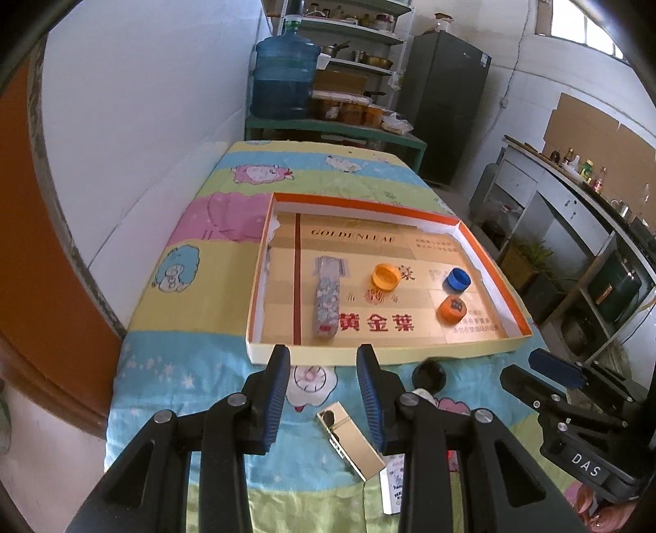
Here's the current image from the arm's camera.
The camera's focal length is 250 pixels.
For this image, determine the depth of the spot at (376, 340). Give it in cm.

21.8 cm

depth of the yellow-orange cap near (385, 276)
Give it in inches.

10.4 in

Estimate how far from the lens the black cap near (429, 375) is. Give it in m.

0.188 m

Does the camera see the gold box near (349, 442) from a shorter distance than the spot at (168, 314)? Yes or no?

yes

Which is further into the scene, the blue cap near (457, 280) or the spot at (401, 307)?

the blue cap near (457, 280)

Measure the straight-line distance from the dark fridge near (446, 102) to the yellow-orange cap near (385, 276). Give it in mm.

2129 mm

